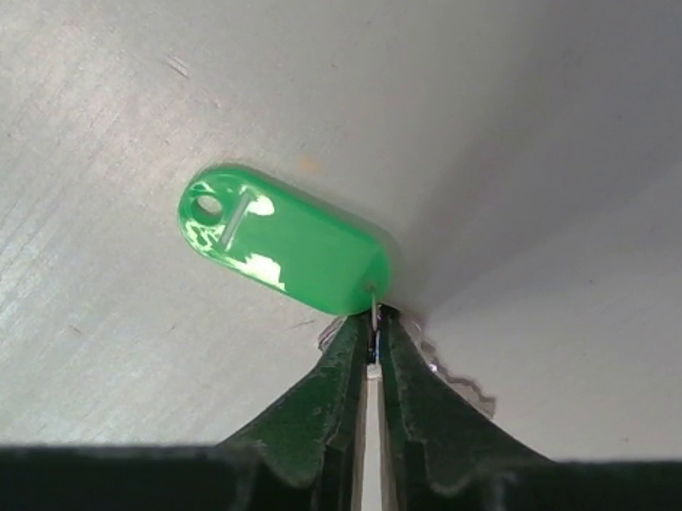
Relative to the gripper, how far over to the left or right is the green key? Left 2.5 cm.
How far from the camera would you say the green key is? Around 13.6 cm.
